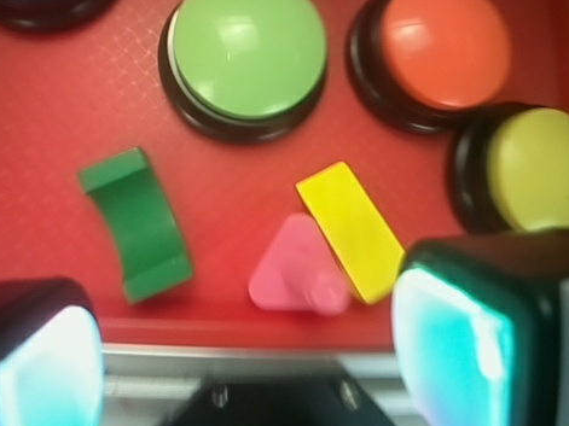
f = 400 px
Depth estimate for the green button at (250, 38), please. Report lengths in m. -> Approximately 0.178 m
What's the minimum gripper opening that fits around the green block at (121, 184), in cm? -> Approximately 2.8 cm
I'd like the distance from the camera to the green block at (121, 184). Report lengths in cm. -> Approximately 16.9 cm
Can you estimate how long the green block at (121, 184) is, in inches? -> Approximately 2.3 in
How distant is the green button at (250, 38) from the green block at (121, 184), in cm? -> Approximately 8.5 cm
